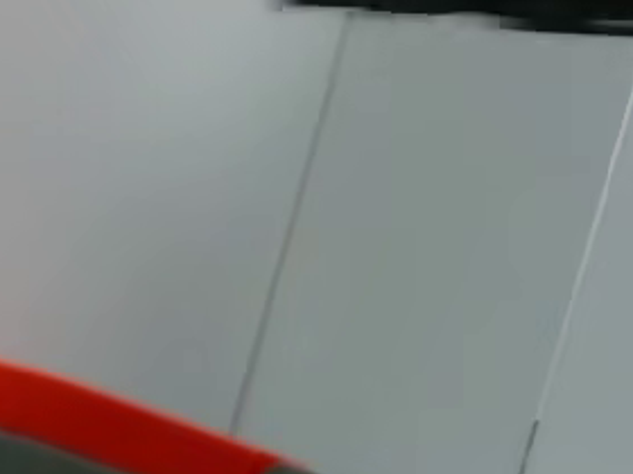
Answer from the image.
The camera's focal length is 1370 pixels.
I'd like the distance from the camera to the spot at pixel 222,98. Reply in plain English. The spot at pixel 222,98 appears at a camera distance of 61.0 centimetres.
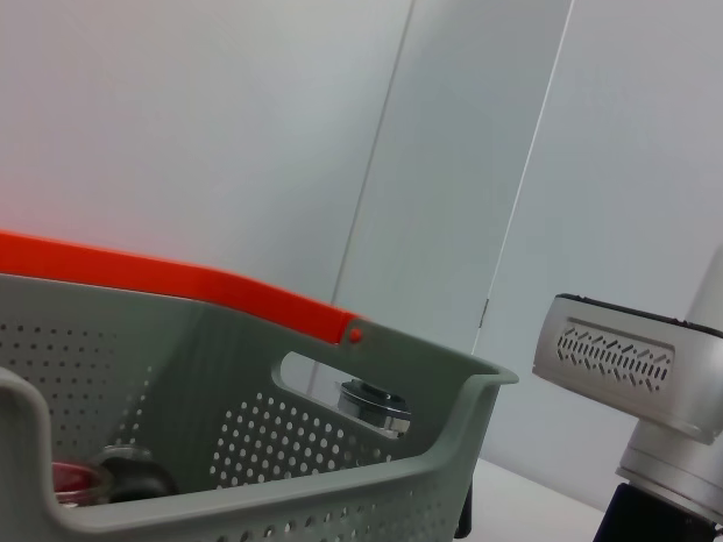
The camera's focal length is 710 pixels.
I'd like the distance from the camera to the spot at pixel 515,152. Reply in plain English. The spot at pixel 515,152 appears at a camera distance of 95.7 centimetres.
